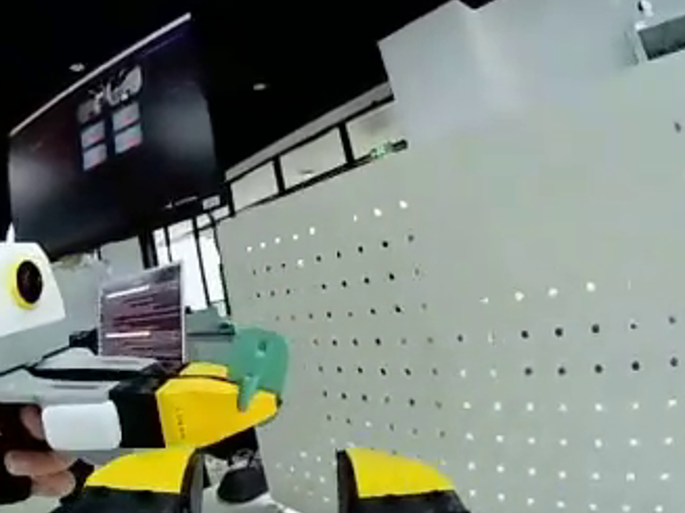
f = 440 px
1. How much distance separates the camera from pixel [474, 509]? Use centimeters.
30.7 centimeters.
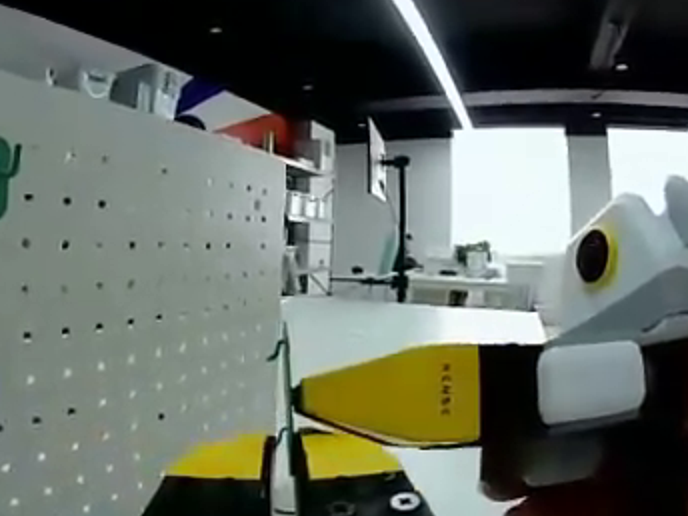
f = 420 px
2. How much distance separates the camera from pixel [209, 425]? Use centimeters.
33.2 centimeters.
